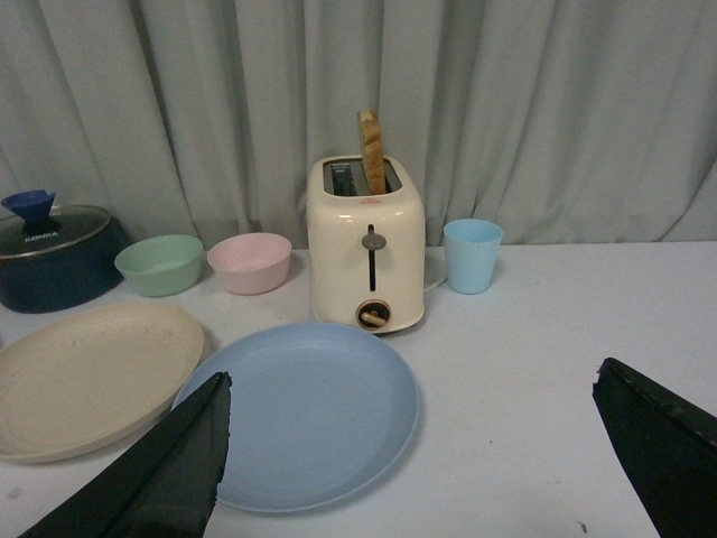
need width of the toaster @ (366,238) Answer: About 12.6 centimeters.
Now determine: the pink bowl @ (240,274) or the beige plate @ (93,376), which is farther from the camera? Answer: The pink bowl.
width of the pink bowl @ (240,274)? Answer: About 11.1 centimeters.
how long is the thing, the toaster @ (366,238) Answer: About 18.4 centimeters.
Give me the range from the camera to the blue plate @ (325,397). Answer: About 44.1 centimeters.
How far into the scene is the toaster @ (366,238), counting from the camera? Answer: About 45.1 centimeters.
